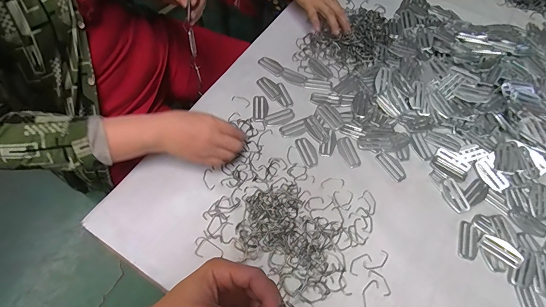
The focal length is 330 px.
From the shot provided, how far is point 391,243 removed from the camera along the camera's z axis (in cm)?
49.6

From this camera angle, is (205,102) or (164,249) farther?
(205,102)

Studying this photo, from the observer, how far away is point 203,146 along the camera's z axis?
47.0 centimetres

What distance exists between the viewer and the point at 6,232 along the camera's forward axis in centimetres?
129.2

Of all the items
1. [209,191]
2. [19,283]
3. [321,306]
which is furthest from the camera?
[19,283]

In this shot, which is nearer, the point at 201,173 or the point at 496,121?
the point at 201,173

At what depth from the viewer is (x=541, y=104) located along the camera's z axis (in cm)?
62.5

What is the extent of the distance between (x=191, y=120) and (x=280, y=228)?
0.21m

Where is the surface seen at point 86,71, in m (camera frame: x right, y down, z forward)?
(-0.316, -0.139, 0.555)

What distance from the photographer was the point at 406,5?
0.78 m

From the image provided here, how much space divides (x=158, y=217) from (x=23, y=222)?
114.4 cm

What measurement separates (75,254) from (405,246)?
1.24 meters

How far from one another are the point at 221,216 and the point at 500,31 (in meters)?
0.74

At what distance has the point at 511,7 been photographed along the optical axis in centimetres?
80.6

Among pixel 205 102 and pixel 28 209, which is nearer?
pixel 205 102

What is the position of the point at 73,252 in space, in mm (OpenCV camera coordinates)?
(-762, 377, 1248)

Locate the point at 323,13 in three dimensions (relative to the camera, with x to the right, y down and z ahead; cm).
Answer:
(10.5, -29.0, 67.9)

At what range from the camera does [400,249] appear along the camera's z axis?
49.2 cm

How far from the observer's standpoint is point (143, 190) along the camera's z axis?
52.9cm

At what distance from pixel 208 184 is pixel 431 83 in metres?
0.46

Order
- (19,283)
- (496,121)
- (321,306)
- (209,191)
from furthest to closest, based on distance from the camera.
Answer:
(19,283)
(496,121)
(209,191)
(321,306)

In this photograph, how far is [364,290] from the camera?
0.46m

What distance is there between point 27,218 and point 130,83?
41.38 inches
